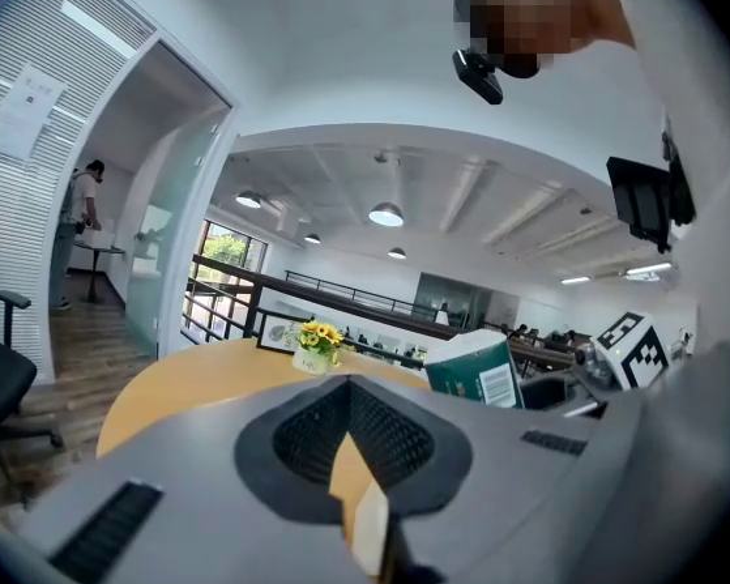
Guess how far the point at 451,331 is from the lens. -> 91 cm
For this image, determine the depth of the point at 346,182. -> 389 cm
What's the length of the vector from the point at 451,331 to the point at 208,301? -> 550 cm
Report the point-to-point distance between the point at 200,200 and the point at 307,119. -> 97 cm
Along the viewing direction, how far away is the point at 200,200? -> 106 cm
